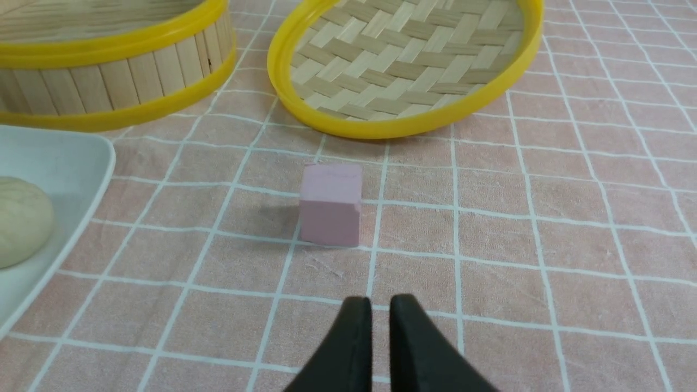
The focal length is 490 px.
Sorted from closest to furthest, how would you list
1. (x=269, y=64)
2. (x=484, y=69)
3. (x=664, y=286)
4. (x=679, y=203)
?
1. (x=664, y=286)
2. (x=679, y=203)
3. (x=484, y=69)
4. (x=269, y=64)

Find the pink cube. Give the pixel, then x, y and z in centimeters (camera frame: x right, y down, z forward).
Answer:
[330,204], at (-1.6, 0.0, 27.0)

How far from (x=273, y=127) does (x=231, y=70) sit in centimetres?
9.9

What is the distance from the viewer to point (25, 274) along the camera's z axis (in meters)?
0.263

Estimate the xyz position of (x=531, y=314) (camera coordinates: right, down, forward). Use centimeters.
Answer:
(9.1, 5.8, 26.1)

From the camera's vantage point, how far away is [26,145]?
1.089 feet

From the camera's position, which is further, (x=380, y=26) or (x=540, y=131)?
(x=380, y=26)

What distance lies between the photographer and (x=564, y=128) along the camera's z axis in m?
0.389

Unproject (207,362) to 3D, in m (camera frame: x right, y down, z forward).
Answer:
(-0.072, 0.075, 0.236)

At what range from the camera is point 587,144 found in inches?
14.74

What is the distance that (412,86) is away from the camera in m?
0.398

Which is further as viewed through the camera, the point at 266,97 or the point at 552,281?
the point at 266,97

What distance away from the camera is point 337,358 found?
86 millimetres

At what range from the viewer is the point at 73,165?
321 mm

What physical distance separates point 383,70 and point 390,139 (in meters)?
0.084

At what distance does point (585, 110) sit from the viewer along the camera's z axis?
40.9cm

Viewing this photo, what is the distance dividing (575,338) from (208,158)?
0.846 ft

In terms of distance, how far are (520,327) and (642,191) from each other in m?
0.153
